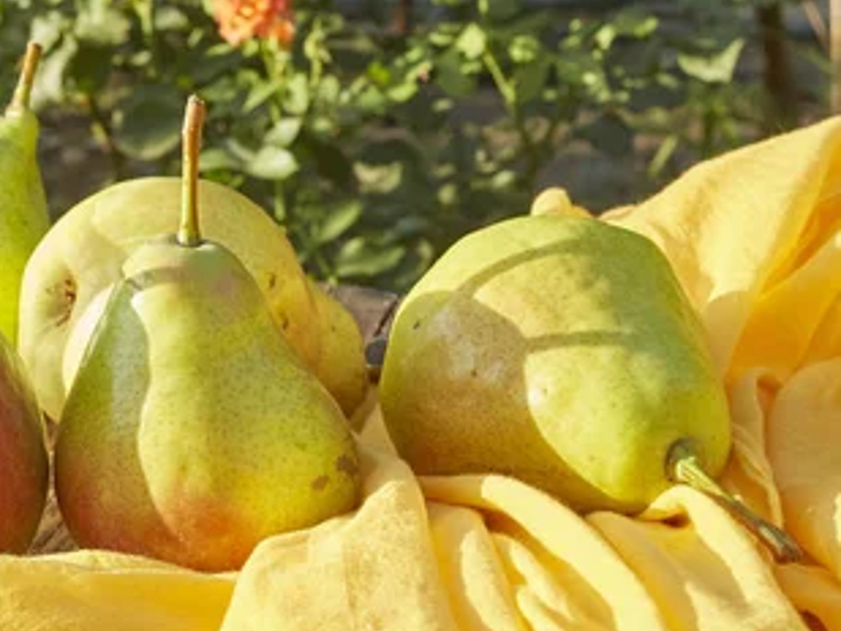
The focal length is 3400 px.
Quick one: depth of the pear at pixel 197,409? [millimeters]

761

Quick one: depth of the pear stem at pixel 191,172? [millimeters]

772

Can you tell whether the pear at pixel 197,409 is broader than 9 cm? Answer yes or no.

No.

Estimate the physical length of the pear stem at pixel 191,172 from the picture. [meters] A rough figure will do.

0.03

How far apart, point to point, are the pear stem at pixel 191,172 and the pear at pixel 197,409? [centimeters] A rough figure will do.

5

